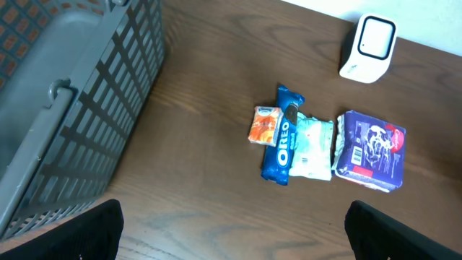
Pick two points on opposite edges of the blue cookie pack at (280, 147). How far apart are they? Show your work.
True size ≈ 18.6 cm
Opposite edges: (274, 181), (291, 91)
Size in pixels = √((291 - 274)² + (181 - 91)²) = 92 px
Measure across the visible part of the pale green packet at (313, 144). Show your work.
True size ≈ 11.5 cm
Opposite edges: (309, 178), (317, 119)
Size in pixels = √((317 - 309)² + (178 - 119)²) = 60 px
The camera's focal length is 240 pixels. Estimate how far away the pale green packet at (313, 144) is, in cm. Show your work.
Depth = focal length × true size / size in pixels = 240 × 11.5 / 60 = 46.0 cm
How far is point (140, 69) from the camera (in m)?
0.346
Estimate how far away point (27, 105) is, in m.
0.420
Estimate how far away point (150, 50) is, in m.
0.359
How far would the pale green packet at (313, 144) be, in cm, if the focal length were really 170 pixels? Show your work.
Depth = focal length × true size / size in pixels = 170 × 11.5 / 60 = 32.6 cm
